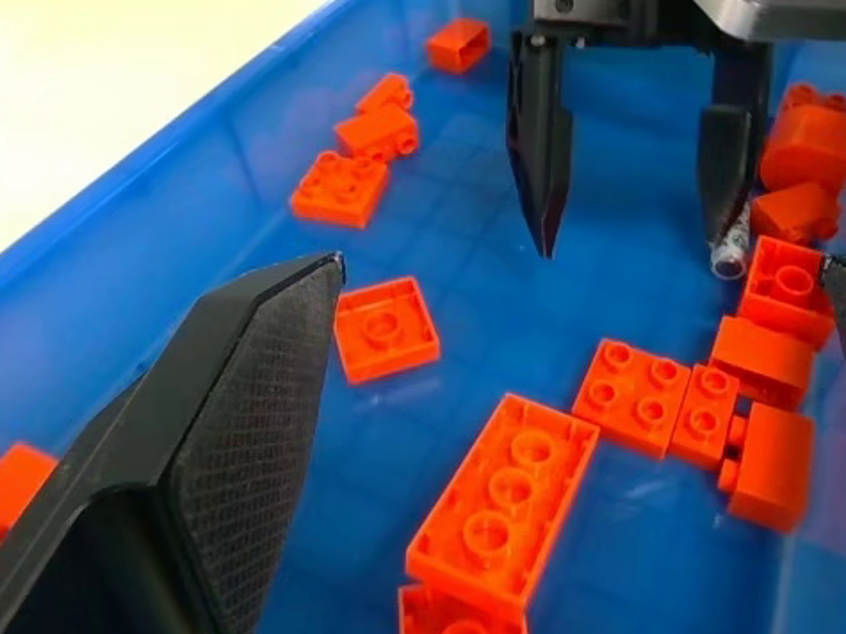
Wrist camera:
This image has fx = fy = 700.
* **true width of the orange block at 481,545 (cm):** 3
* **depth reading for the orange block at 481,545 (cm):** 17
